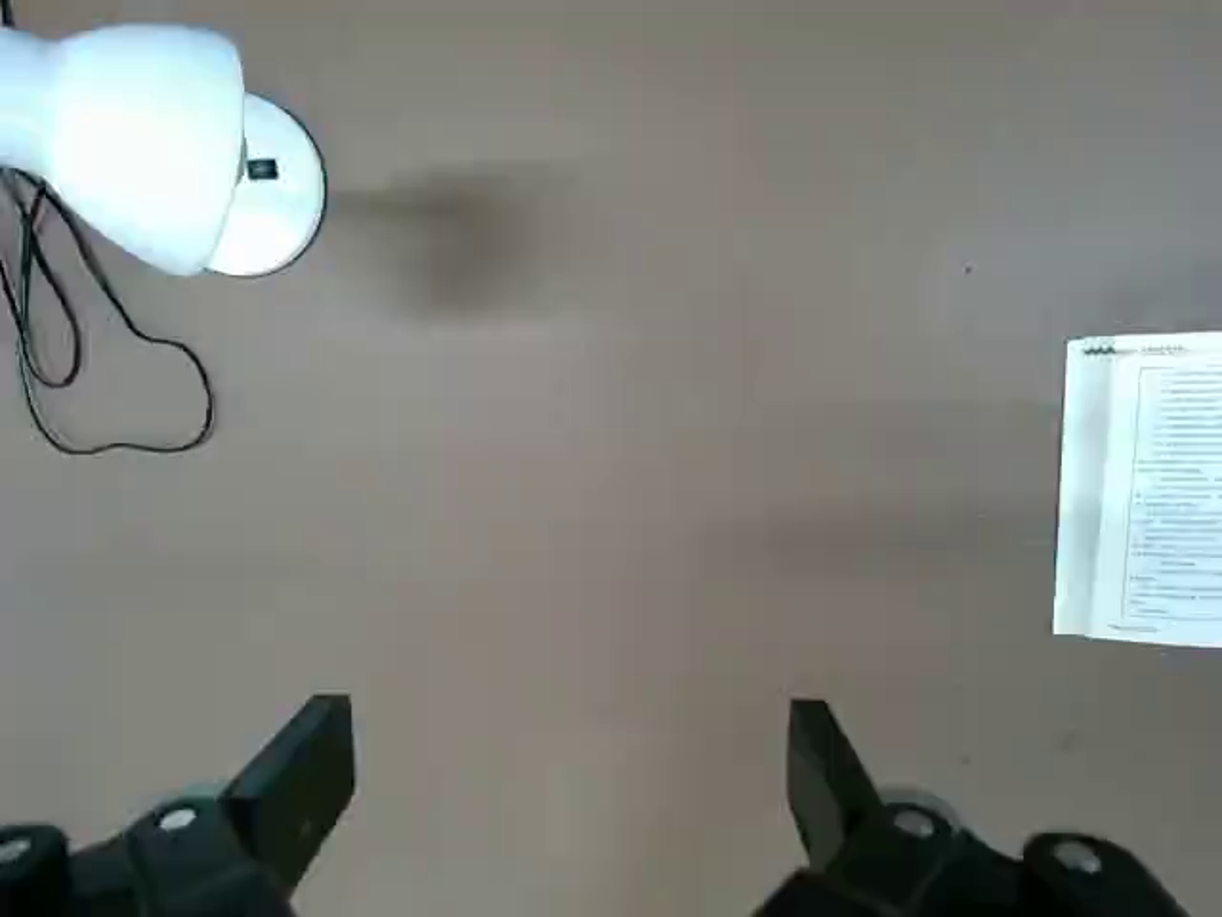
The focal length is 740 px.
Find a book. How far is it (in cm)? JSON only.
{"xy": [1138, 520], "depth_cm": 56.1}
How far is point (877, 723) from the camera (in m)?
0.626
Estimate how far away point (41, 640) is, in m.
0.666
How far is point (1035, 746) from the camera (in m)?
0.620
